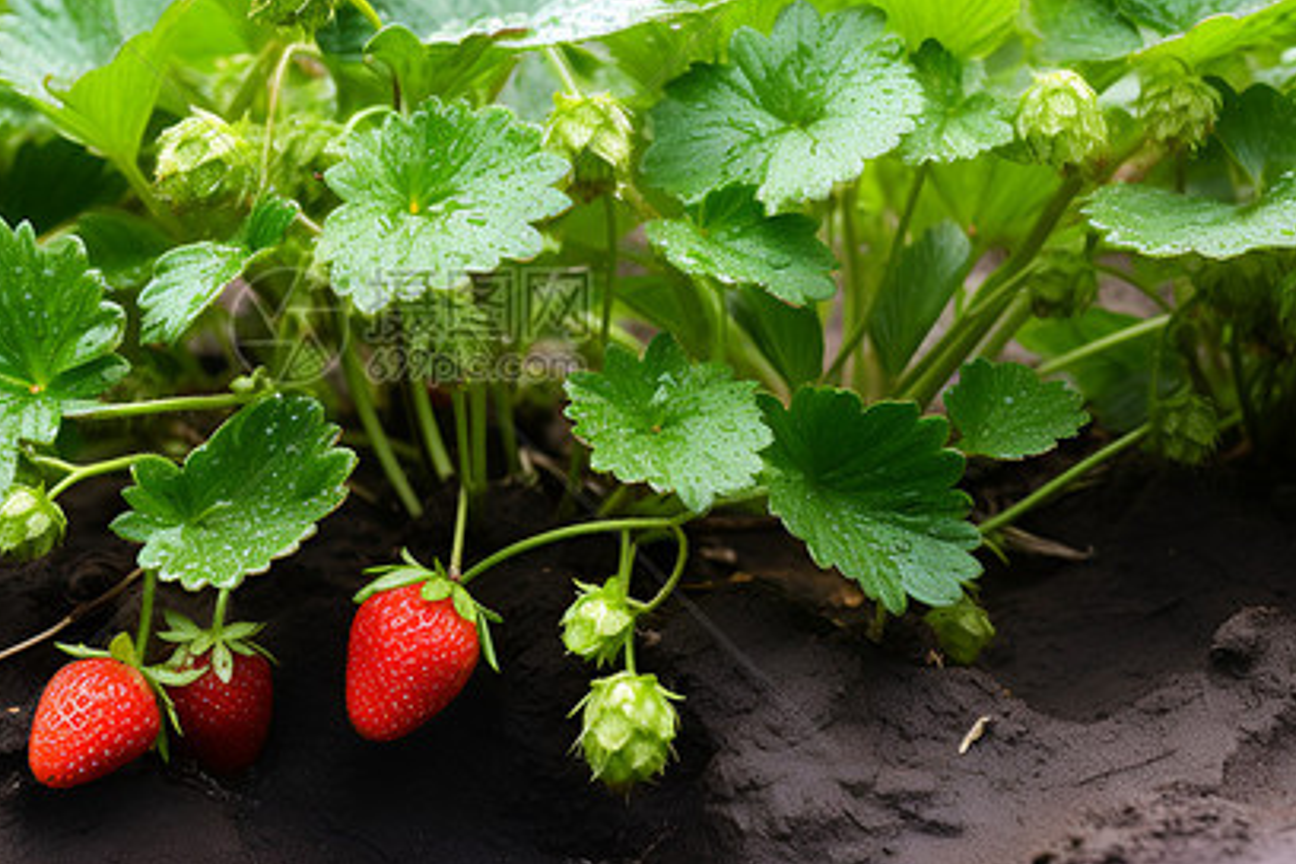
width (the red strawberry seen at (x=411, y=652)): 2.6 centimeters.
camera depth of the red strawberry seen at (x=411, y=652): 46.3 centimeters.
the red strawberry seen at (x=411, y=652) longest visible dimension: 3.7 centimeters.
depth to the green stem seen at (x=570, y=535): 49.7 centimeters.
